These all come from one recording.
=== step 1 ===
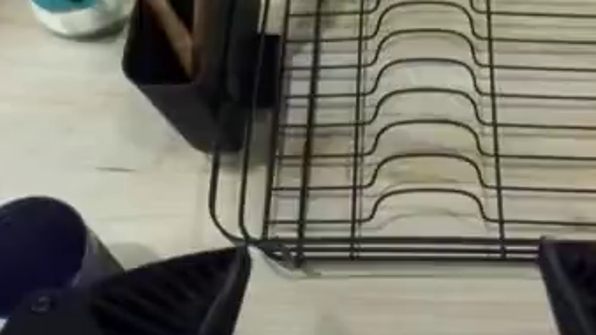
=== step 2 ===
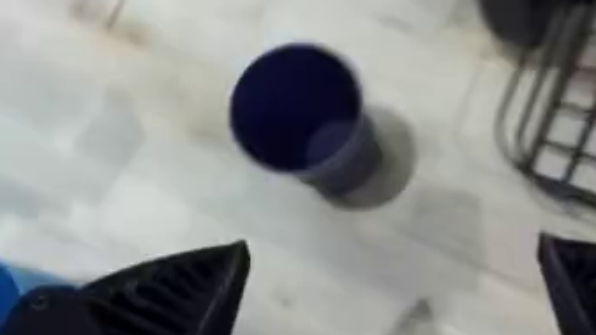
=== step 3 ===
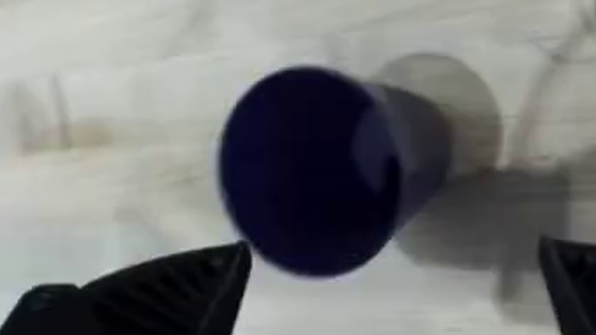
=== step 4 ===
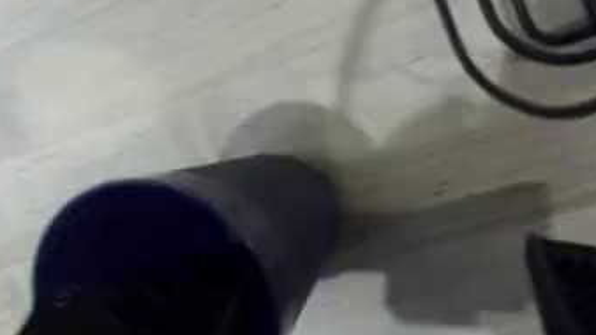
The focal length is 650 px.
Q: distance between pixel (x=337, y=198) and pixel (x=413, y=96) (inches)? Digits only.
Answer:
2.1
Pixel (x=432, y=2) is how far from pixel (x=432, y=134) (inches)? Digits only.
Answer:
2.0
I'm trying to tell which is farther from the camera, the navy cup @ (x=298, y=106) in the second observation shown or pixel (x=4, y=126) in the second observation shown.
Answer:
pixel (x=4, y=126) in the second observation shown
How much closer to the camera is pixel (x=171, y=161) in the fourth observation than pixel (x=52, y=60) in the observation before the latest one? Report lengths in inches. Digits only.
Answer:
5.2
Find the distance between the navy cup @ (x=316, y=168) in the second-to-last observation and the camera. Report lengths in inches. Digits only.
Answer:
12.2
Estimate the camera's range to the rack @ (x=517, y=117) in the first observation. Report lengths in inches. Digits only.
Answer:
20.2
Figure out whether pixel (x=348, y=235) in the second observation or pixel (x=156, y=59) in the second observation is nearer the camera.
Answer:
pixel (x=348, y=235) in the second observation
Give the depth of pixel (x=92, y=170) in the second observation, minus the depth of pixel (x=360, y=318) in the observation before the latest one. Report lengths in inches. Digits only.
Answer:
6.4
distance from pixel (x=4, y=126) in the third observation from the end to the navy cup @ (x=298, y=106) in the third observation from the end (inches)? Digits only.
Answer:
10.2
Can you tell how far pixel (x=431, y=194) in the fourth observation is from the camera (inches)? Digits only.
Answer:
10.3
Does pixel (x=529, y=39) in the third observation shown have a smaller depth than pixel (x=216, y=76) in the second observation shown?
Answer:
yes
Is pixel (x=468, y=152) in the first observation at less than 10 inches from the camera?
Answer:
no
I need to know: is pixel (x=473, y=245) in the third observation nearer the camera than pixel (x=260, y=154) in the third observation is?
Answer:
no
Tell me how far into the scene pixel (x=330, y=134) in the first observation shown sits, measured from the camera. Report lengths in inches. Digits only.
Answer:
20.8
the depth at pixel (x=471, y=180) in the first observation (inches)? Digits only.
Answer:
19.4
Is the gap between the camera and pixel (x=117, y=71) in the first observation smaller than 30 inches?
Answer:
yes
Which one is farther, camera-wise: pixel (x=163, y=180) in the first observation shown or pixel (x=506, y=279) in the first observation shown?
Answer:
pixel (x=163, y=180) in the first observation shown
